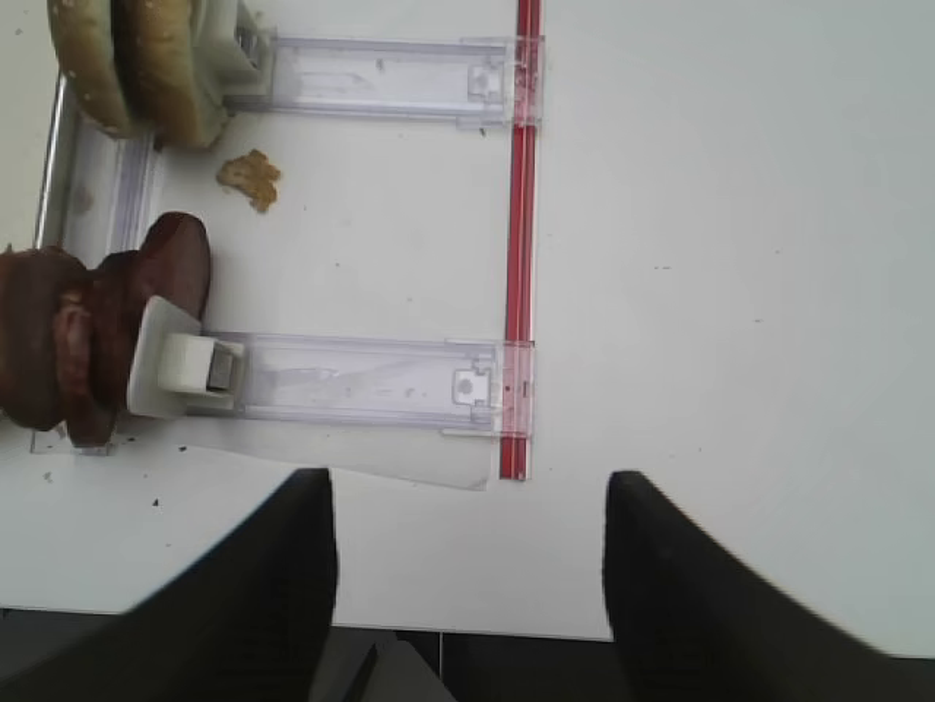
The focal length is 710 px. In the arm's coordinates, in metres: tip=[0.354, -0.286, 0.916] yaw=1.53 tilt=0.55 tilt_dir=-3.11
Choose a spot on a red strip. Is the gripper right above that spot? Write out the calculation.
Red strip: pixel (514, 449)
Going straight down, the gripper lands at: (485, 484)
Offset right in the image ≈ 0.011 m
Offset up in the image ≈ 0.013 m
Image right, in the arm's axes = (cos(yaw), sin(yaw)) = (cos(1.53), sin(1.53)) = (0.041, 0.999)
Image up, in the arm's axes = (-sin(yaw), cos(yaw)) = (-0.999, 0.041)
Move = offset right × image right + offset up × image up = 0.011 × (0.041, 0.999) + 0.013 × (-0.999, 0.041) = (-0.013, 0.012) m
Goal = tip + move = (0.354, -0.286) + (-0.013, 0.012) = (0.341, -0.274) m
Length of the move = √((-0.013)² + 0.012²) = 0.018 m
Lined up (within 0.02 m)? 0.018 < 0.02, so yes
